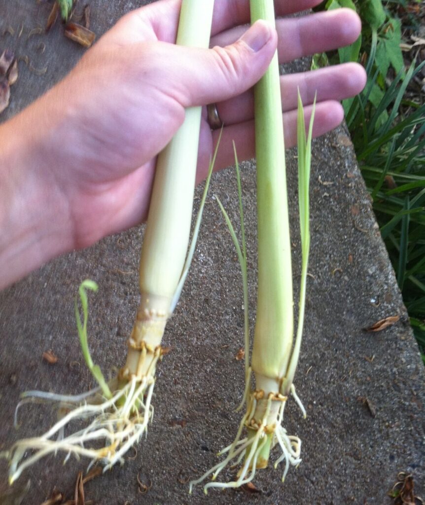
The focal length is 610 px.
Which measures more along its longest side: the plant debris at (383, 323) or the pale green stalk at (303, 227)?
It's the pale green stalk.

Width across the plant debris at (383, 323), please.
Around 0.7 cm, I'd say.

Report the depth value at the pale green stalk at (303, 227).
34.1 cm or so.

